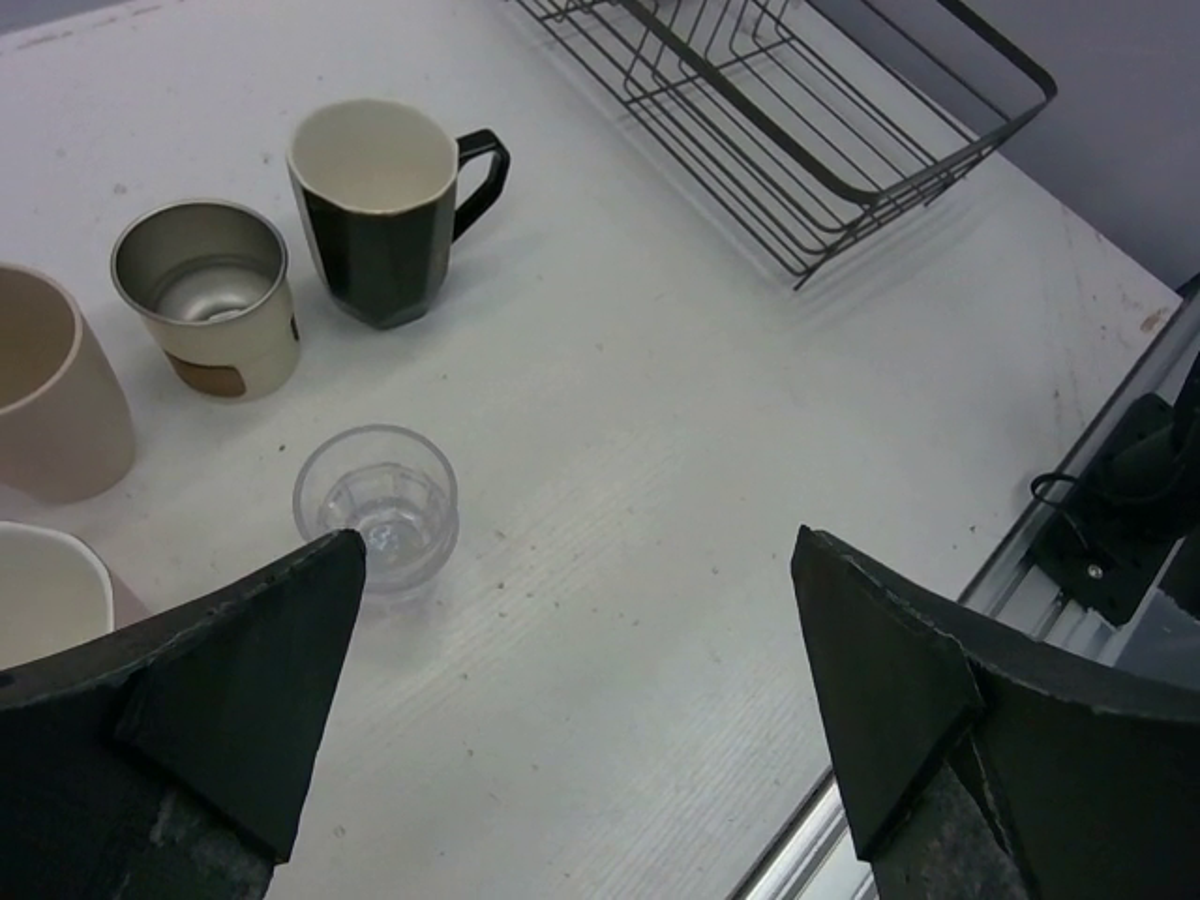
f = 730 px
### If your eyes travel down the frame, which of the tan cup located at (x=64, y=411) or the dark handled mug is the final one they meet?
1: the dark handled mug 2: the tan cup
2: the tan cup

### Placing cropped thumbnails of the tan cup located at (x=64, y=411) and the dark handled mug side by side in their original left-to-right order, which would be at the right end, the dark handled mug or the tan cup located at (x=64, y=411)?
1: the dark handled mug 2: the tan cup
1: the dark handled mug

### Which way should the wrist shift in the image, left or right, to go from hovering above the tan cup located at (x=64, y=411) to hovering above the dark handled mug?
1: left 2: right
2: right

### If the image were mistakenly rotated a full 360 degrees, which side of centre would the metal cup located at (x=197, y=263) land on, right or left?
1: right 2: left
2: left

